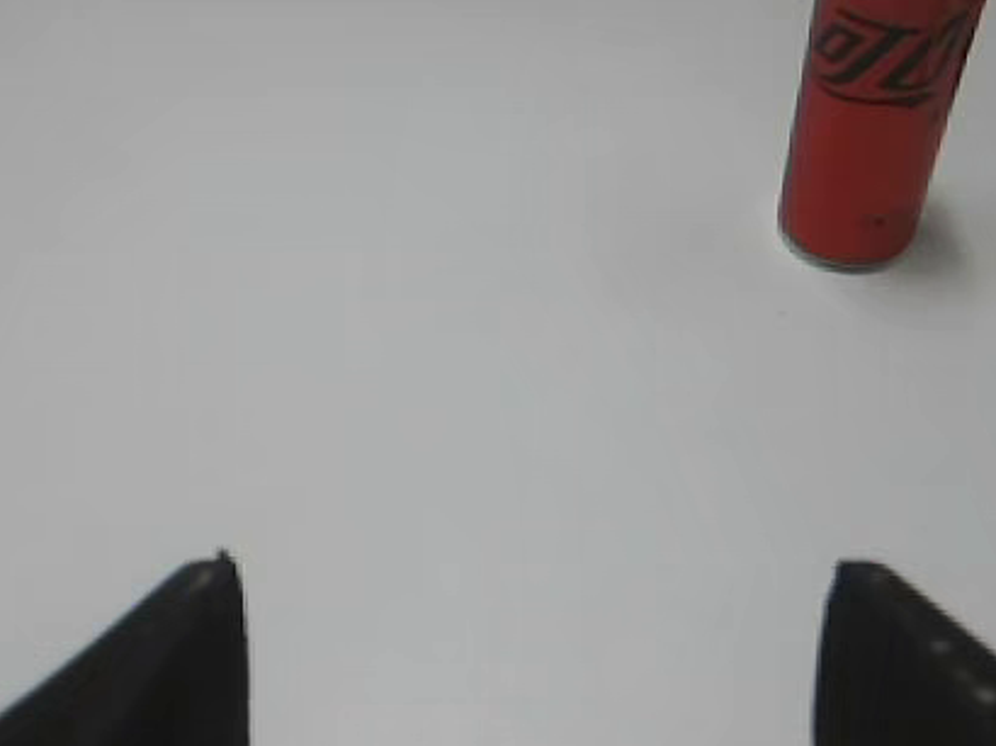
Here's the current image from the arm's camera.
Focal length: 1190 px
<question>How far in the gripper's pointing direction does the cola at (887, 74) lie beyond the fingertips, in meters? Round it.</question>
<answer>About 0.30 m along the axis.</answer>
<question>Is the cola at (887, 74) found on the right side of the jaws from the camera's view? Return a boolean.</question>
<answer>True</answer>
